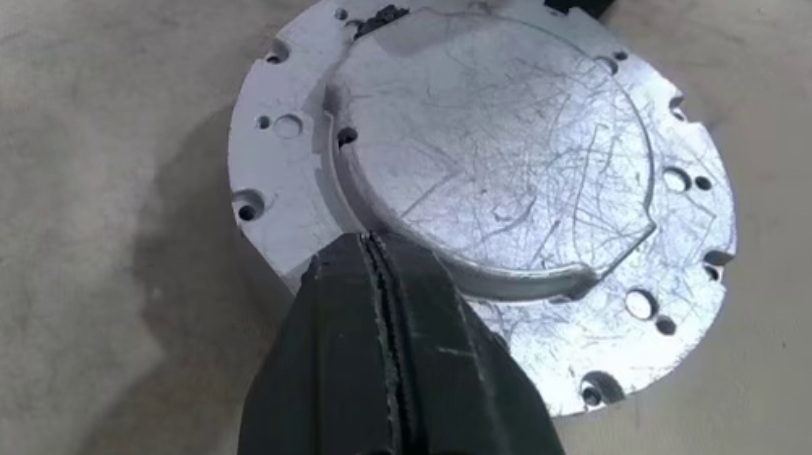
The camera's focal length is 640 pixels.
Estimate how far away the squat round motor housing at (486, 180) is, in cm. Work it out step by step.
Physical size: about 9.2 cm
Opposite edges: (240, 92), (723, 266)
Apparent size = sqrt((723 - 240)^2 + (266 - 92)^2) = 513 px
Distance from the camera = focal length * physical size / apparent size = 640 * 9.2 / 513 = 11.5 cm
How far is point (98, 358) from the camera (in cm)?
12.5
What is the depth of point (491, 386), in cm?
6.4
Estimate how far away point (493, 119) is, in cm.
11.5
